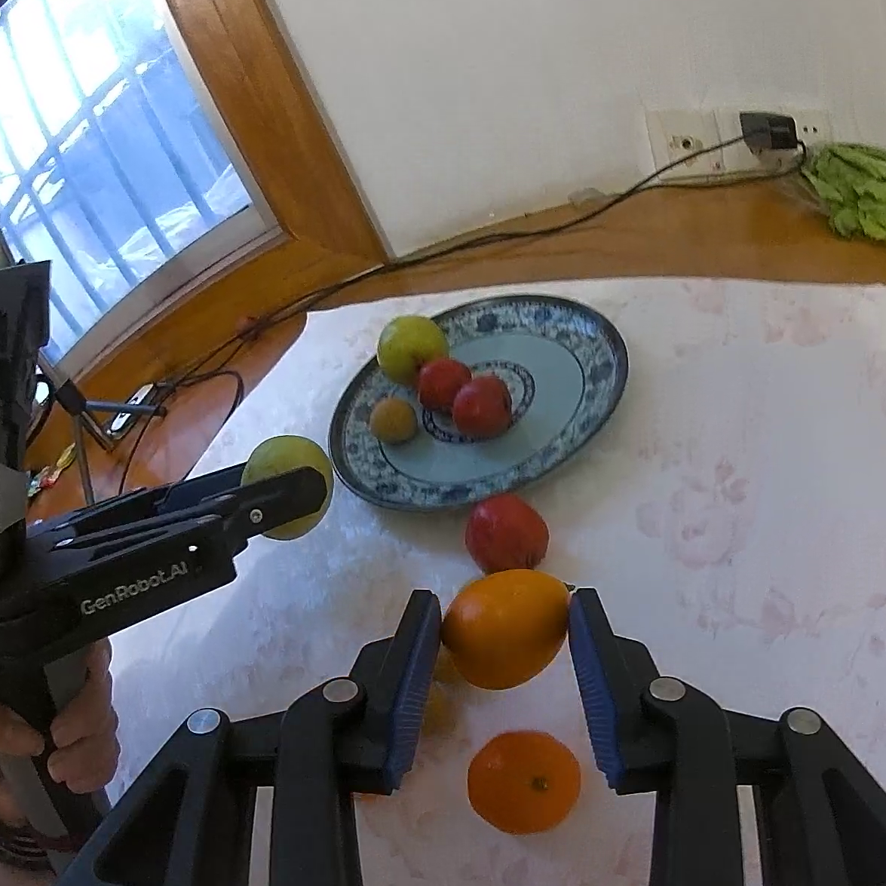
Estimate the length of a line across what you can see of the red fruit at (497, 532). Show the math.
Physical size ~ 3.2 cm
Edge pixels: (465, 537), (546, 527)
Size in pixels = sqrt((546 - 465)**2 + (537 - 527)**2) = 82 px
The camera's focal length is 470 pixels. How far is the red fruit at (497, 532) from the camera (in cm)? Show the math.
Depth = focal length * physical size / size in pixels = 470 * 3.2 / 82 = 18.3 cm
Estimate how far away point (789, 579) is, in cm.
15.6
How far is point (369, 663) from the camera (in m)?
0.088
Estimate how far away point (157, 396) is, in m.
0.492
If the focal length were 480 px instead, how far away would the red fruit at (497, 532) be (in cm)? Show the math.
Depth = focal length * physical size / size in pixels = 480 * 3.2 / 82 = 18.7 cm
